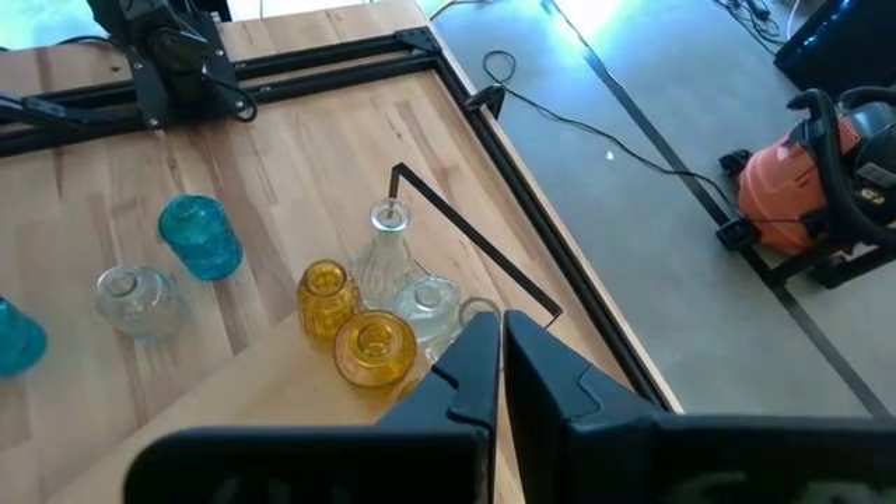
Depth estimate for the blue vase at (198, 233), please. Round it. 46 centimeters
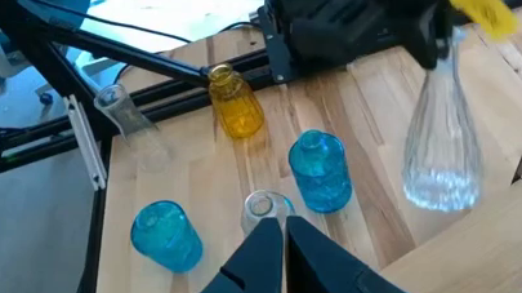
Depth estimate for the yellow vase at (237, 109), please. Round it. 59 centimeters
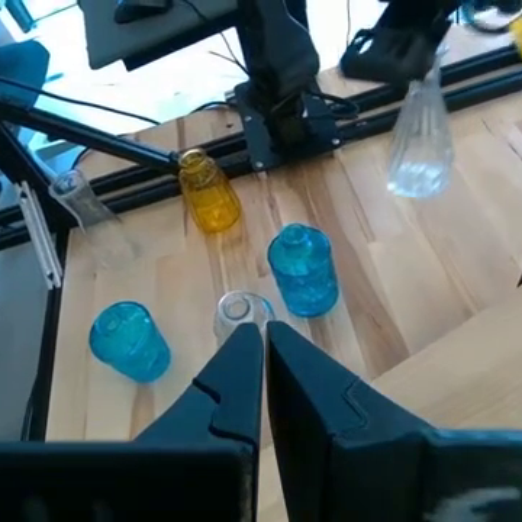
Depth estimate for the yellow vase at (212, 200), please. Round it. 59 centimeters
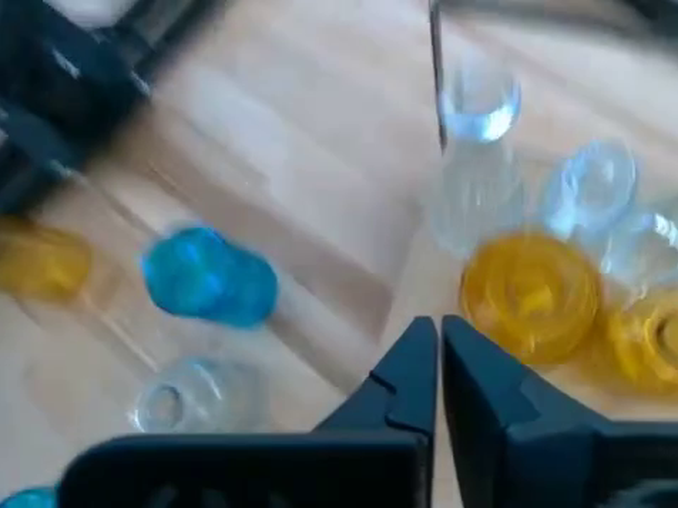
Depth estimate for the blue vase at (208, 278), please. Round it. 31 centimeters
